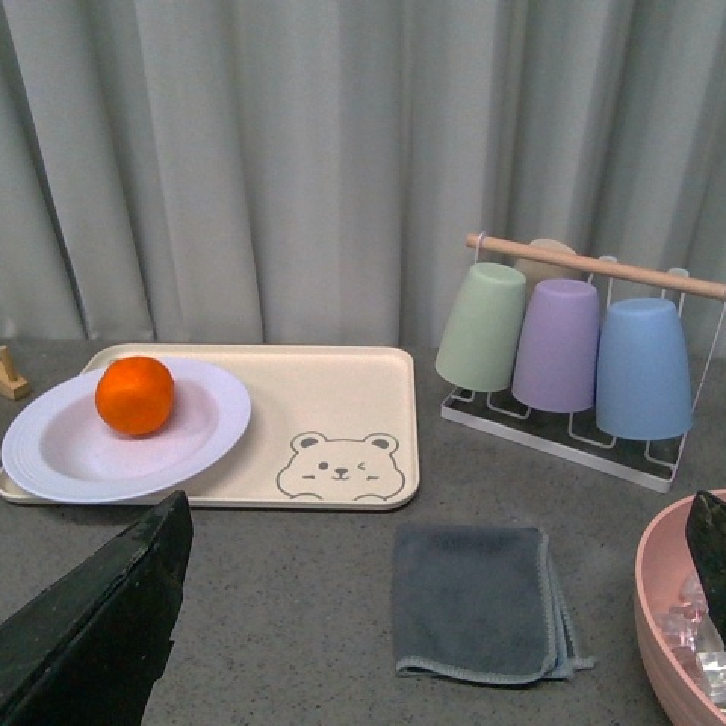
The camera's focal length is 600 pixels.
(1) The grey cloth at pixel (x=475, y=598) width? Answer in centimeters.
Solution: 12.4 centimeters
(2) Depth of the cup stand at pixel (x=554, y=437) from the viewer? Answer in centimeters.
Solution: 60.3 centimeters
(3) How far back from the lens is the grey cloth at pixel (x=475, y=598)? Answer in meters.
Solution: 0.436 meters
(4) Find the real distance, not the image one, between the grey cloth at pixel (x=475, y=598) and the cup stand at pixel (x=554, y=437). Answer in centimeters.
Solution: 22.1 centimeters
